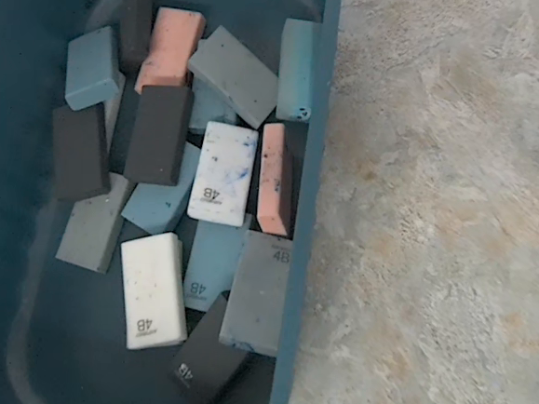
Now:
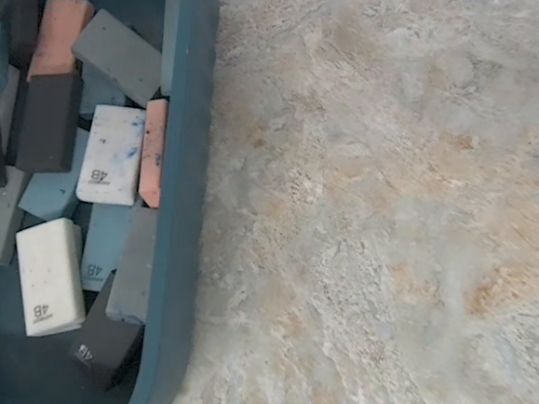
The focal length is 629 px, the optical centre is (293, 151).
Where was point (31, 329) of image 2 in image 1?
[132, 342]
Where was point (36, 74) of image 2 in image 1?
[146, 84]
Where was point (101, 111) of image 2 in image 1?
[212, 128]
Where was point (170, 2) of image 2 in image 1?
[294, 25]
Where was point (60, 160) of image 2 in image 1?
[169, 174]
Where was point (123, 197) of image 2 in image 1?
[234, 218]
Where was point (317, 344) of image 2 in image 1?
[423, 388]
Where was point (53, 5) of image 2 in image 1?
[165, 15]
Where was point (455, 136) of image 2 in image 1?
out of view
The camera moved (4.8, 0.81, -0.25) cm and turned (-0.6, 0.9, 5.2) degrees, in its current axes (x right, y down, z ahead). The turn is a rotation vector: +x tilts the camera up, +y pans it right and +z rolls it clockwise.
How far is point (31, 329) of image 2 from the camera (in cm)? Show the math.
Match in image 1: (132, 342)
Lens distortion: small, but non-square pixels can throw off triangulation
Depth: about 27.2 cm
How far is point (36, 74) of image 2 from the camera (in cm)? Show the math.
Match in image 1: (146, 84)
Lens distortion: small, but non-square pixels can throw off triangulation
Depth: about 30.5 cm
